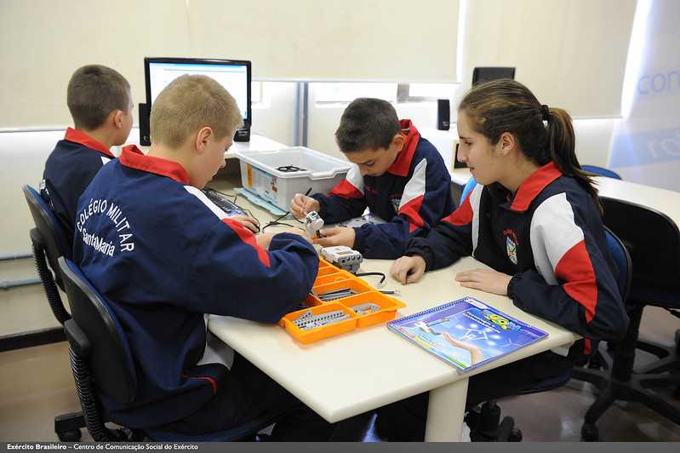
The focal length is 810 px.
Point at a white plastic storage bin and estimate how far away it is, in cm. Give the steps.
Pixel: (289, 173)
Endpoints: (241, 174), (348, 170)
Apparent size = √((348 − 241)² + (174 − 170)²) = 107 px
Real size ≈ 32.8 cm
Distance from the camera = focal length × real size ÷ apparent size = 810 × 32.8 ÷ 107 = 248.3 cm
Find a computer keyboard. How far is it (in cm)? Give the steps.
Pixel: (224, 203)
Endpoints: (202, 189), (246, 215)
Apparent size = √((246 − 202)² + (215 − 189)²) = 51 px
Real size ≈ 14.9 cm
Distance from the camera = focal length × real size ÷ apparent size = 810 × 14.9 ÷ 51 = 236.6 cm
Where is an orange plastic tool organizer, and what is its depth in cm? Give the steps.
Pixel: (339, 306)
Endpoints: (279, 321), (400, 301)
Apparent size = √((400 − 279)² + (321 − 301)²) = 123 px
Real size ≈ 25.7 cm
Distance from the camera = focal length × real size ÷ apparent size = 810 × 25.7 ÷ 123 = 169.2 cm
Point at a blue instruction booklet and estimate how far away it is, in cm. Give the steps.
Pixel: (465, 333)
Endpoints: (387, 326), (545, 336)
Apparent size = √((545 − 387)² + (336 − 326)²) = 158 px
Real size ≈ 32.5 cm
Distance from the camera = focal length × real size ÷ apparent size = 810 × 32.5 ÷ 158 = 166.6 cm
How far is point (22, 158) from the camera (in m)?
2.75
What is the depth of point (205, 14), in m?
2.96
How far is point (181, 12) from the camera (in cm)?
290.6
